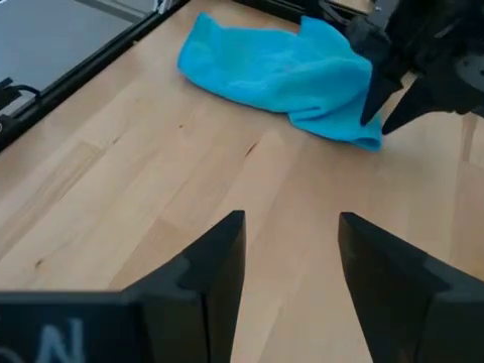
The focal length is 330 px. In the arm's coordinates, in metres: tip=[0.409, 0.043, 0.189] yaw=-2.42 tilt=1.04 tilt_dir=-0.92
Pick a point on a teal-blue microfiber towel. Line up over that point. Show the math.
Teal-blue microfiber towel: at (297, 75)
Going straight down, the gripper lands at: (243, 356)
Offset right in the picture ≈ 0.051 m
Offset up in the picture ≈ 0.311 m
Picture right, in the arm's axes = (cos(yaw), sin(yaw)) = (cos(-2.42), sin(-2.42)) = (-0.751, -0.661)
Picture up, in the arm's axes = (-sin(yaw), cos(yaw)) = (0.661, -0.751)
Move = offset right × picture right + offset up × picture up = 0.051 × (-0.751, -0.661) + 0.311 × (0.661, -0.751) = (0.167, -0.267) m
New position = tip + move = (0.409, 0.043) + (0.167, -0.267) = (0.576, -0.224) m
Length of the move = √(0.167² + (-0.267)²) = 0.315 m
Lined up to begin with (within 0.02 m)? 0.315 ≥ 0.02, so no
